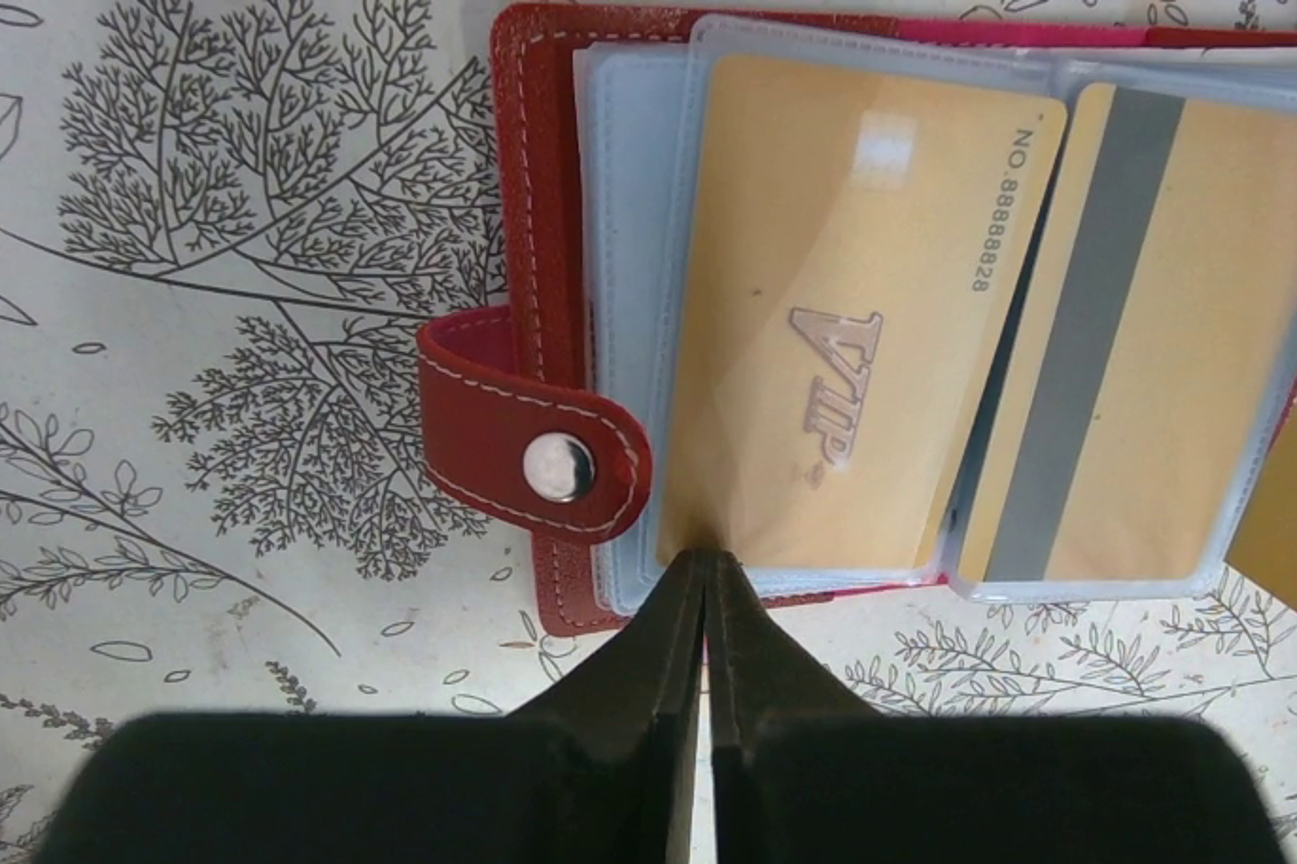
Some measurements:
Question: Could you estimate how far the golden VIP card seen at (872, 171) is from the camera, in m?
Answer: Approx. 0.117 m.

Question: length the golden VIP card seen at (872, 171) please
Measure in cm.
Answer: Approx. 8.4 cm.

